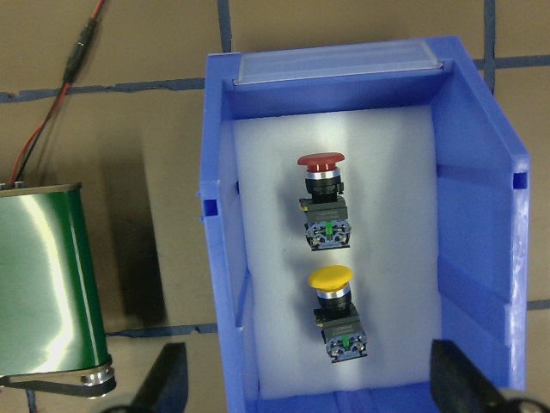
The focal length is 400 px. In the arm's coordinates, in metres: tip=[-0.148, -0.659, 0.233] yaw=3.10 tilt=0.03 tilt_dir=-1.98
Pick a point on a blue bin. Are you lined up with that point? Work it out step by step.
Blue bin: at (482, 158)
Spot straight below the gripper: (288, 252)
Offset right in the picture ≈ 0.136 m
Offset up in the picture ≈ 0.078 m
Picture right, in the arm's axes = (cos(yaw), sin(yaw)) = (cos(3.10), sin(3.10)) = (-0.999, 0.042)
Picture up, in the arm's axes = (-sin(yaw), cos(yaw)) = (-0.042, -0.999)
Move = offset right · picture right + offset up · picture up = 0.136 · (-0.999, 0.042) + 0.078 · (-0.042, -0.999) = (-0.139, -0.072) m
New position = tip + move = (-0.148, -0.659) + (-0.139, -0.072) = (-0.287, -0.731) m
Length of the move = √((-0.139)² + (-0.072)²) = 0.157 m
Lined up (within 0.02 m)? 0.157 ≥ 0.02, so no
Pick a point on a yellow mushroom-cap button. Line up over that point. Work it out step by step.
Yellow mushroom-cap button: at (329, 279)
Spot straight below the gripper: (288, 252)
Offset right in the picture ≈ 0.035 m
Offset up in the picture ≈ -0.020 m
Picture right, in the arm's axes = (cos(yaw), sin(yaw)) = (cos(3.10), sin(3.10)) = (-0.999, 0.042)
Picture up, in the arm's axes = (-sin(yaw), cos(yaw)) = (-0.042, -0.999)
Move = offset right · picture right + offset up · picture up = 0.035 · (-0.999, 0.042) + (-0.020) · (-0.042, -0.999) = (-0.034, 0.021) m
New position = tip + move = (-0.148, -0.659) + (-0.034, 0.021) = (-0.182, -0.638) m
Length of the move = √((-0.034)² + 0.021²) = 0.040 m
Already lined up (within 0.02 m)? 0.040 ≥ 0.02, so no
